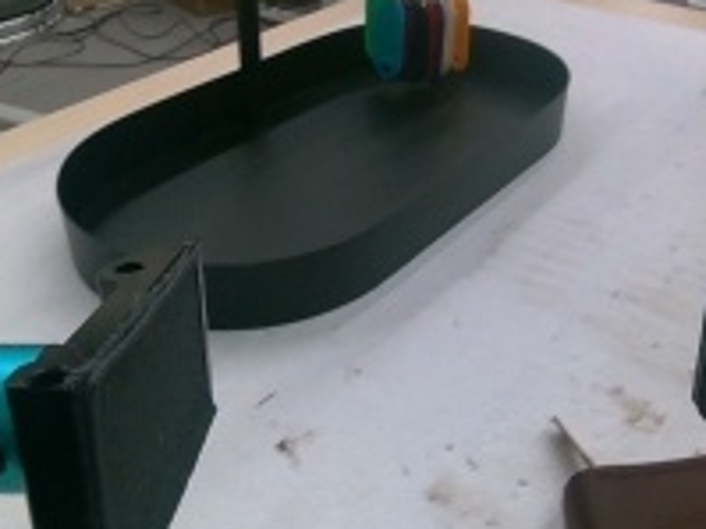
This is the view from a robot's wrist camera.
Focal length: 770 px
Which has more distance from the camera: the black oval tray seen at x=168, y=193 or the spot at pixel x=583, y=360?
The black oval tray seen at x=168, y=193 is more distant.

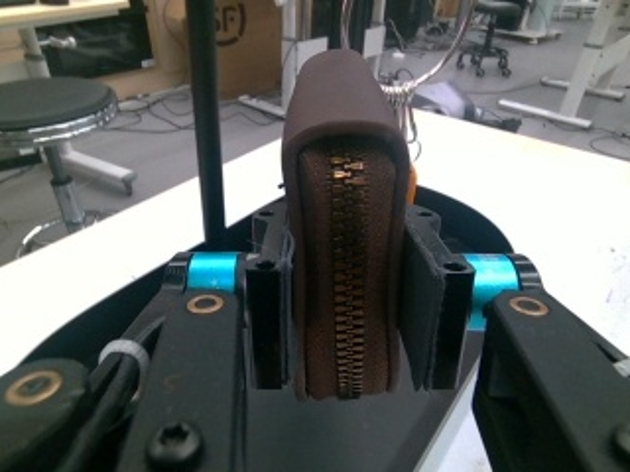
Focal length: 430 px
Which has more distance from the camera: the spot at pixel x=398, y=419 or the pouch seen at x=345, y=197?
The spot at pixel x=398, y=419 is more distant.

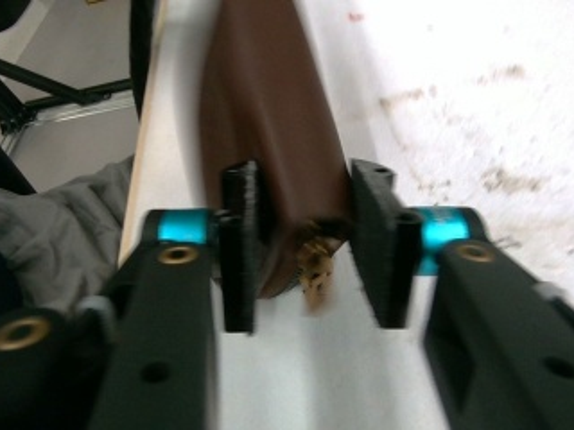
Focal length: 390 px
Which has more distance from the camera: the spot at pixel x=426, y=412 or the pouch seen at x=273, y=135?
The spot at pixel x=426, y=412 is more distant.

